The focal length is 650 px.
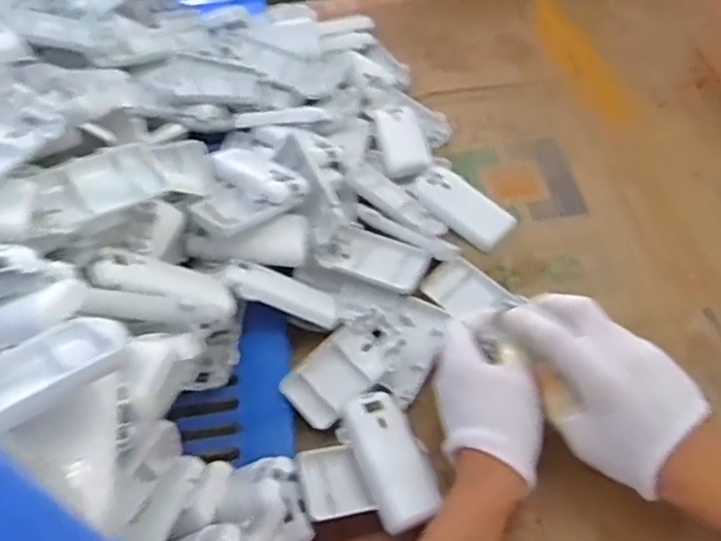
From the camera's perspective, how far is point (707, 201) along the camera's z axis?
576 millimetres

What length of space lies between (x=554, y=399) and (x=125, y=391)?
260 mm

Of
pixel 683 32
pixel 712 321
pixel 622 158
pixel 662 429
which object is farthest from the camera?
pixel 683 32

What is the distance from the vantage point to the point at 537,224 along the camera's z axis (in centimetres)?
58.4

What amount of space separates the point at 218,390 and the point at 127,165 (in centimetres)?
17.5

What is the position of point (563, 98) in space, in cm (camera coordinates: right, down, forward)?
(20.8, -17.6, 65.2)

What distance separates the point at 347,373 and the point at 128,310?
0.575 feet

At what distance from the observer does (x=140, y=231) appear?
1.513ft

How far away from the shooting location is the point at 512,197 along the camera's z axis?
605 millimetres

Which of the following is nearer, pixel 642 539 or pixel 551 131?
pixel 642 539

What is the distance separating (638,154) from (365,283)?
28.2 centimetres

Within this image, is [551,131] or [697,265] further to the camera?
[551,131]

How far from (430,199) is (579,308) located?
0.20m

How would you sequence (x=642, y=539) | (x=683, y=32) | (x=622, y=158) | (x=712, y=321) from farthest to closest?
(x=683, y=32)
(x=622, y=158)
(x=712, y=321)
(x=642, y=539)

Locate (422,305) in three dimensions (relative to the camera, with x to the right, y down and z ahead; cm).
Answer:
(5.1, 2.8, 52.9)

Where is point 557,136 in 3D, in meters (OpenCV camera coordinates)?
(0.194, -0.131, 0.628)

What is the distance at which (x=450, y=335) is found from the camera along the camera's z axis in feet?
1.54

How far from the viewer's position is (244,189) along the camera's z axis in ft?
1.72

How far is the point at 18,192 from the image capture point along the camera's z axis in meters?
0.39

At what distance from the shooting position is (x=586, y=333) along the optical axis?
0.41 meters

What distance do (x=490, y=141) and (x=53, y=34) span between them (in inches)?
16.59

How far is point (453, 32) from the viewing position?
0.76 metres

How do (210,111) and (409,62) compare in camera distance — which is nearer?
(210,111)
